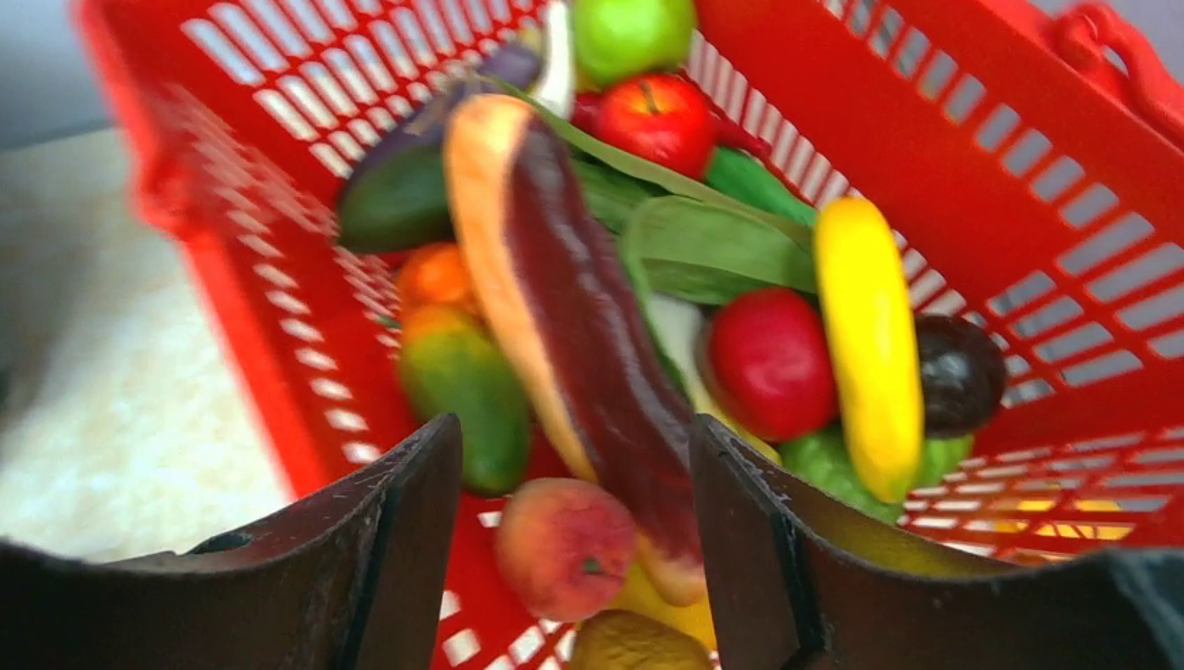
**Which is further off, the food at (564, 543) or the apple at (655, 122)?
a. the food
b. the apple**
b. the apple

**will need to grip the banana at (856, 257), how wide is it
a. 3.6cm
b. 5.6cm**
a. 3.6cm

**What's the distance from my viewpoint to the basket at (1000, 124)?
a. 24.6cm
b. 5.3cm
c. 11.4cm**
a. 24.6cm

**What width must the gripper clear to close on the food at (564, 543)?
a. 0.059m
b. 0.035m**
a. 0.059m

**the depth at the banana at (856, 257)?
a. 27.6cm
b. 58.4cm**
a. 27.6cm

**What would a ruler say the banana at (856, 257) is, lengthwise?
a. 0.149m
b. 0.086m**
a. 0.149m

